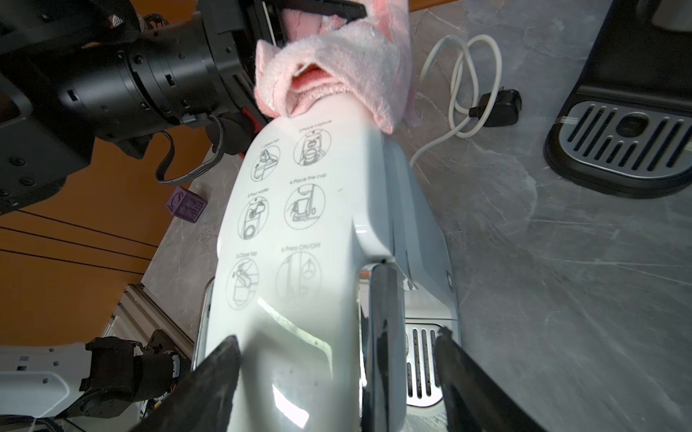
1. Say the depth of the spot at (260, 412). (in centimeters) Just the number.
8.6
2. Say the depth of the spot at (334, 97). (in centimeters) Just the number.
13.3
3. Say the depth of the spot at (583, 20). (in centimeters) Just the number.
32.7
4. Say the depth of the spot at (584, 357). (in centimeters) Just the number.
21.8
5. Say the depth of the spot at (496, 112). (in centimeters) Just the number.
31.2
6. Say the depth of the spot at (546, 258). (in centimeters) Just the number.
25.5
